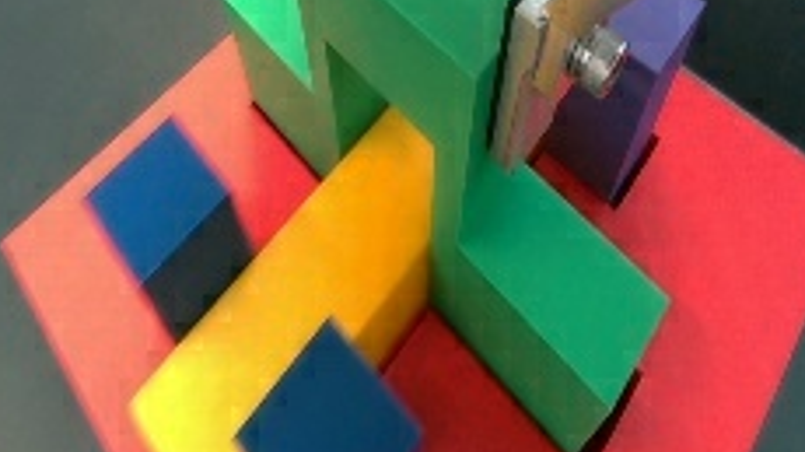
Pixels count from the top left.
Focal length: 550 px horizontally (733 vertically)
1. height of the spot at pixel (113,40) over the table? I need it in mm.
0 millimetres
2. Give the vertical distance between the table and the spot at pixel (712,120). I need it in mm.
54 millimetres
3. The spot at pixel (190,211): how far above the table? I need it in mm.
108 millimetres
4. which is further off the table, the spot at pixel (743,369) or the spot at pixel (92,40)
the spot at pixel (743,369)
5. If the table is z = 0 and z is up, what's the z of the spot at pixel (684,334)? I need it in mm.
54 millimetres
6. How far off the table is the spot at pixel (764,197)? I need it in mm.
54 millimetres
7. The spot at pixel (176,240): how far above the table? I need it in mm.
108 millimetres
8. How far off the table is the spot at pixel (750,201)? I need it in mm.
54 millimetres
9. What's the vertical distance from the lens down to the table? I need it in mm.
231 millimetres
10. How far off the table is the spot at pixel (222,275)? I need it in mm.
84 millimetres
